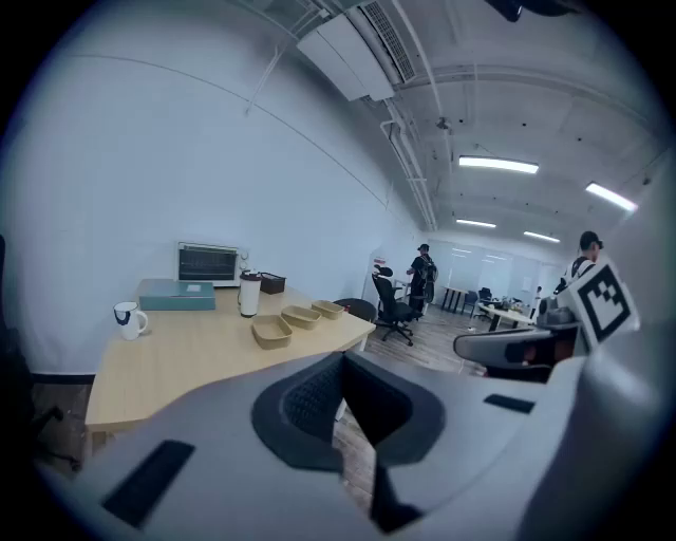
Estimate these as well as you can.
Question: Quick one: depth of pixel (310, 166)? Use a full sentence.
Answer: The estimated depth of pixel (310, 166) from the camera is 4.6 feet.

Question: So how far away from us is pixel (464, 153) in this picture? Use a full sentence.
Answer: The scene depth at pixel (464, 153) is 7.0 feet.

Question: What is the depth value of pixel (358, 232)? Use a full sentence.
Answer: The camera sees pixel (358, 232) at a depth of 7.5 feet.

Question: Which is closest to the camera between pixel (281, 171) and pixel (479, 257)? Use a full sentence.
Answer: In the comparison between pixel (281, 171) and pixel (479, 257), the closer to the camera is pixel (281, 171).

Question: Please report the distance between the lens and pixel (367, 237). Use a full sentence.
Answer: The distance from the camera to pixel (367, 237) is 8.2 feet.

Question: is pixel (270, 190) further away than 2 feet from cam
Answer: Yes.

